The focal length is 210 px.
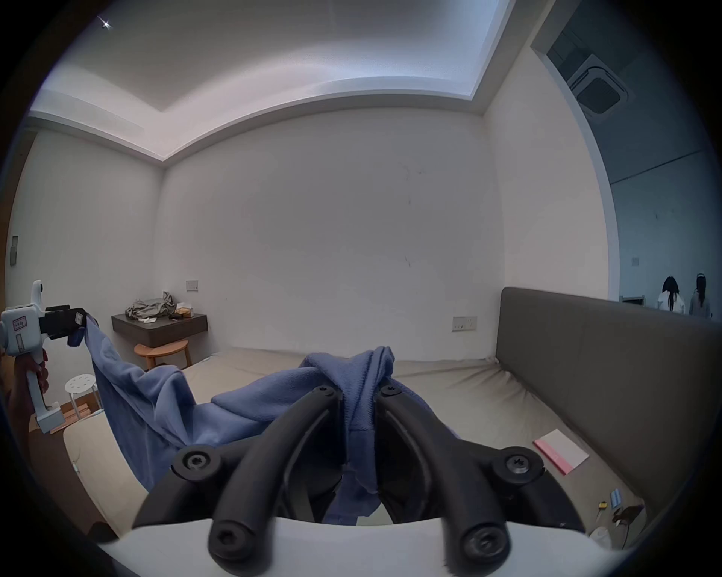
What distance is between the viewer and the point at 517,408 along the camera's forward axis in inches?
26.93

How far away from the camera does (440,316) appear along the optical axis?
4.279 feet

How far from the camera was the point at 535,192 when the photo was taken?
814 mm

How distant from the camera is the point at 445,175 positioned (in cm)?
123.6

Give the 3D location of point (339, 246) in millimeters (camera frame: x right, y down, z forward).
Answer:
(-140, -271, 1345)

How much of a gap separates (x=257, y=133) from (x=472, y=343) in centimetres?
234.5

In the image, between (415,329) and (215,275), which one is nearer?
(415,329)

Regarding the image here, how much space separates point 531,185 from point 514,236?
0.349m

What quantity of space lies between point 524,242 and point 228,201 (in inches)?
83.36

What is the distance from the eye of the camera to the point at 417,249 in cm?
129.5

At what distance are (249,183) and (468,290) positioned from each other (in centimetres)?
177.3

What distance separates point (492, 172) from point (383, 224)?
909 mm

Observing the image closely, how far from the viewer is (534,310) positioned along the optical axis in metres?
0.845

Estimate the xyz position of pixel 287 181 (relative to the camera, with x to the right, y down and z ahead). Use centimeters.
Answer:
(-53.0, -77.5, 135.2)

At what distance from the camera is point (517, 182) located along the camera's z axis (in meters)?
0.966

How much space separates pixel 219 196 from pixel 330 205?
100.7 centimetres

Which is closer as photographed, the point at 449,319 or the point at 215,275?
the point at 449,319

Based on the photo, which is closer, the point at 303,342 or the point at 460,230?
the point at 460,230

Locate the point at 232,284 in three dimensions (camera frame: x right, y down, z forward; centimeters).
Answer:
(-98.6, -3.1, 145.3)

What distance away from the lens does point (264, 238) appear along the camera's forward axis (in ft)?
4.589

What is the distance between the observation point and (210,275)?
1.474m
